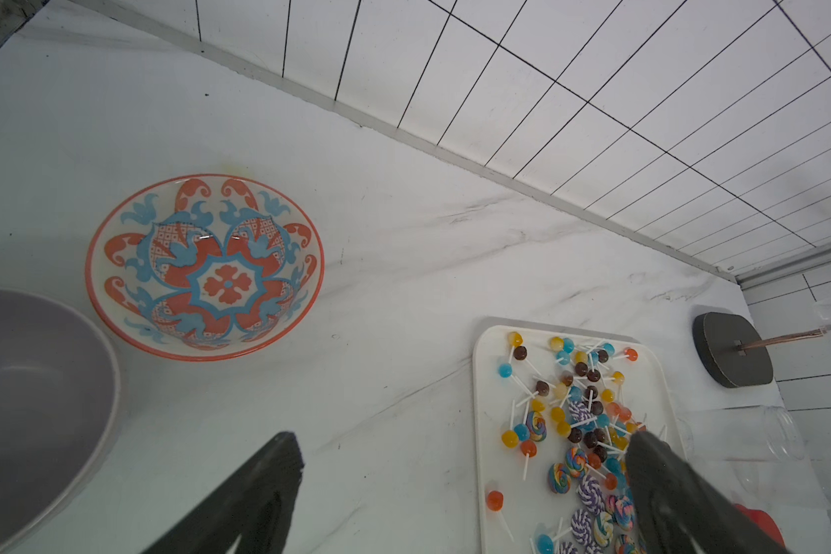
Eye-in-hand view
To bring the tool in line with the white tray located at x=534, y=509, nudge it right.
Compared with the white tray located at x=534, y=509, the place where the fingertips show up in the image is higher.
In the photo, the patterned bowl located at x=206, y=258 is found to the left of the gripper.
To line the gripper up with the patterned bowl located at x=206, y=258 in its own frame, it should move 18.0 cm to the left and 2.1 cm down.
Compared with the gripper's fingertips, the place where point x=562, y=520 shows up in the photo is lower.
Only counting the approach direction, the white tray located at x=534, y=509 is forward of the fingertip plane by 11.3 cm.
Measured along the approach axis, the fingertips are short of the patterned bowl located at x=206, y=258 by 15.1 cm.
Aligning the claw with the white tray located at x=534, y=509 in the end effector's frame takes 7.0 cm to the right and 24.1 cm down.
